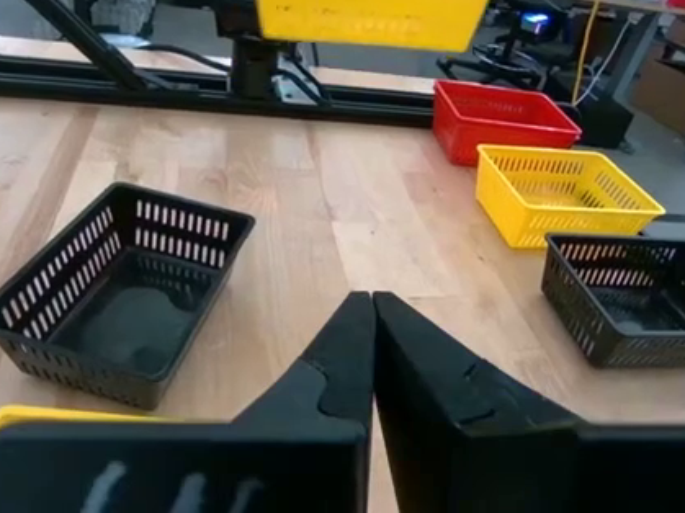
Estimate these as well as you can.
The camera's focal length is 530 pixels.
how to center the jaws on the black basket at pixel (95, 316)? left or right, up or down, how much Left by 16.0cm; down by 12.7cm
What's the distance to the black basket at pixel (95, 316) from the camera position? 35.2cm
